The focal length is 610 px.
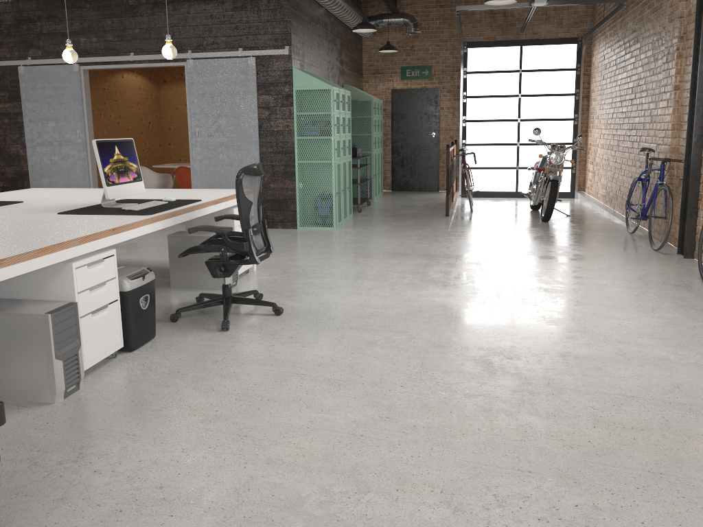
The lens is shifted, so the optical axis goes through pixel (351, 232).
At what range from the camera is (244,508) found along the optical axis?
213 cm

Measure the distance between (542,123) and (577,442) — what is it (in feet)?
34.0

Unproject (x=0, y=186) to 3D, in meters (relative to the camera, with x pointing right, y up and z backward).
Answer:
(-5.13, 0.68, -8.89)

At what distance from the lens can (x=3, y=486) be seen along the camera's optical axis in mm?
2282

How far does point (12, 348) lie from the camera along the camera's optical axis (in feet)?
9.76

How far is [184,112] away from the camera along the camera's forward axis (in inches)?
531

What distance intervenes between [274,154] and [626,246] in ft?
14.4

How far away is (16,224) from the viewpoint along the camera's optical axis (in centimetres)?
366

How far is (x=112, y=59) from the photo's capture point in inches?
322

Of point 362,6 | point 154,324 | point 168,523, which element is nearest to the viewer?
point 168,523

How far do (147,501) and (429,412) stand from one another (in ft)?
4.20

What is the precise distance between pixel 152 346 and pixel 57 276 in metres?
0.83

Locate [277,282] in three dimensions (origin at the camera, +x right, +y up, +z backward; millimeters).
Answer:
(-641, -432, -5284)

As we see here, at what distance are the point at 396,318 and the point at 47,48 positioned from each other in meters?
6.86

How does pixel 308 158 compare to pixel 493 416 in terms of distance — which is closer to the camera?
pixel 493 416

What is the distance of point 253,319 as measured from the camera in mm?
4258

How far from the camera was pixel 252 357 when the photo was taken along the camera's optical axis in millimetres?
3538

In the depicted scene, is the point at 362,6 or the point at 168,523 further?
the point at 362,6

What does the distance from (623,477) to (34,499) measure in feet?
7.12

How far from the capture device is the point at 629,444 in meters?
2.51

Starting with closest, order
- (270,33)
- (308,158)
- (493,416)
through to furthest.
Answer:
(493,416) < (270,33) < (308,158)

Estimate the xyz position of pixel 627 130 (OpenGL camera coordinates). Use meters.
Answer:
(3.94, 1.46, -8.67)

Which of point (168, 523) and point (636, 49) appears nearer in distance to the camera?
point (168, 523)
